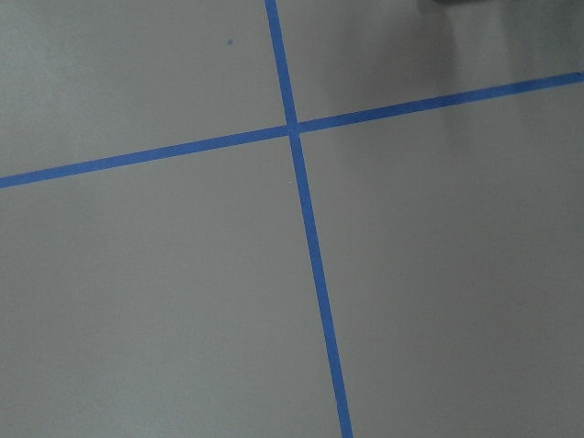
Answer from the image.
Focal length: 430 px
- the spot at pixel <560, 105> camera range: 15in.
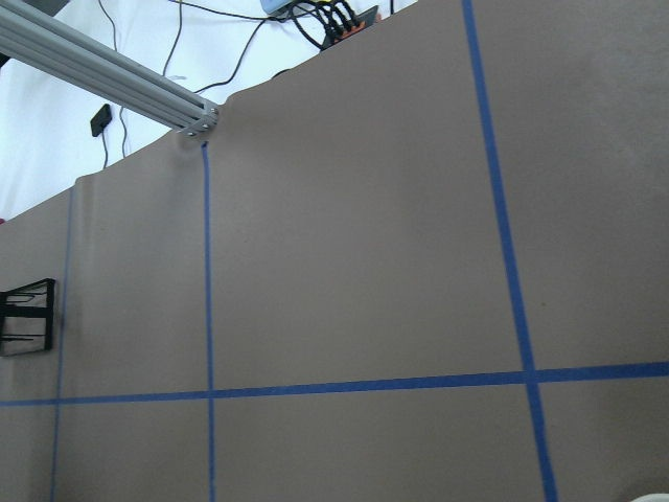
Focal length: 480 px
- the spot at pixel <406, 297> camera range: 18in.
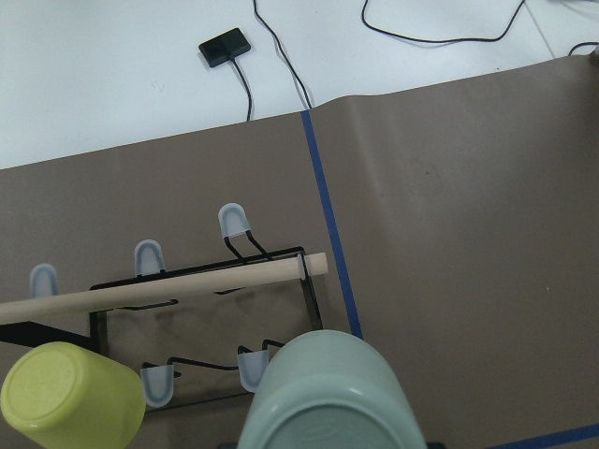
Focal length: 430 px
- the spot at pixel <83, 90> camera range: 27in.
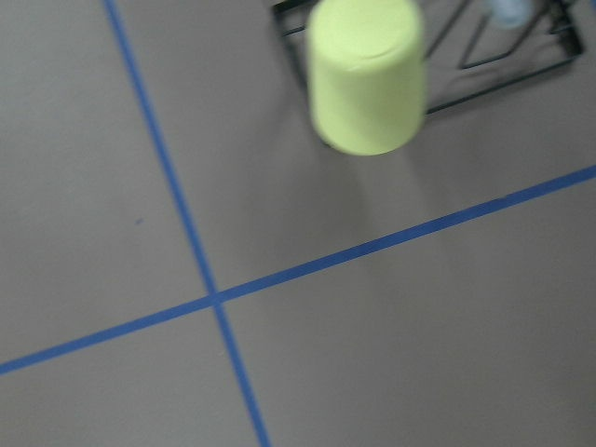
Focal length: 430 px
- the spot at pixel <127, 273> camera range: 16in.
